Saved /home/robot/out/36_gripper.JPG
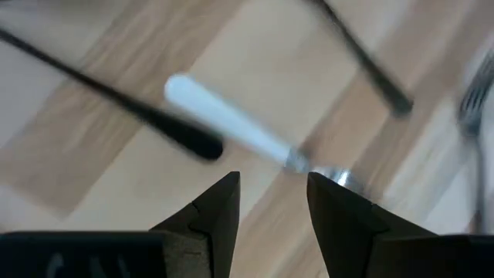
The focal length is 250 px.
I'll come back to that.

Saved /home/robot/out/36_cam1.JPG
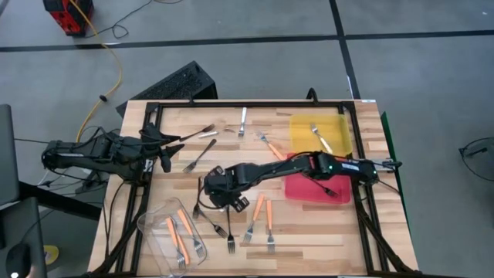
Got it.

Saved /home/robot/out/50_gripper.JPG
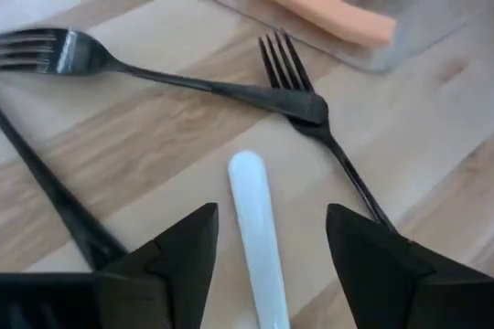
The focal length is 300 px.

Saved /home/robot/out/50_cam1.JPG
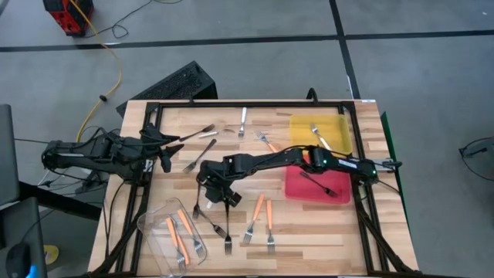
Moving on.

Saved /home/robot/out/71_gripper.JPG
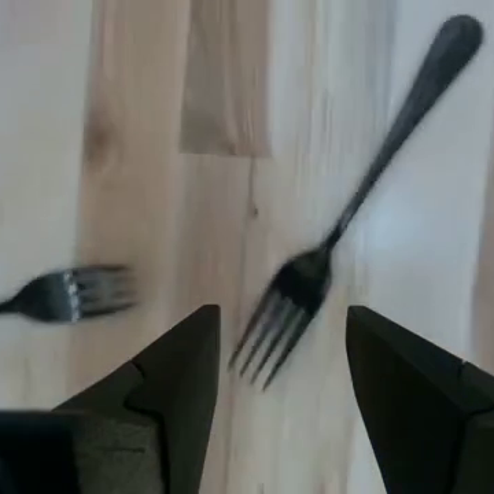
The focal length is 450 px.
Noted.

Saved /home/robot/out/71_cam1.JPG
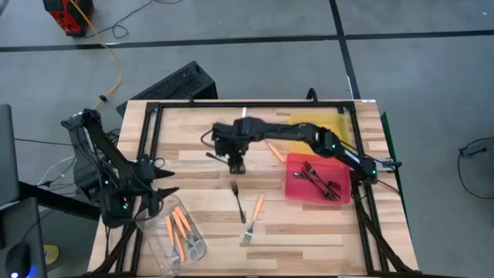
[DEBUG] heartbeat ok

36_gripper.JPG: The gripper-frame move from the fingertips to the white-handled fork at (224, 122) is 2.6 cm to the left, 1.3 cm up and 5.0 cm forward.
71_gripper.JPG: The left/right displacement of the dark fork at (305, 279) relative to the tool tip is 1.7 cm to the right.
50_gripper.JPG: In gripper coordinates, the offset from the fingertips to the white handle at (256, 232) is 0.5 cm to the left, 2.3 cm down and 2.5 cm forward.
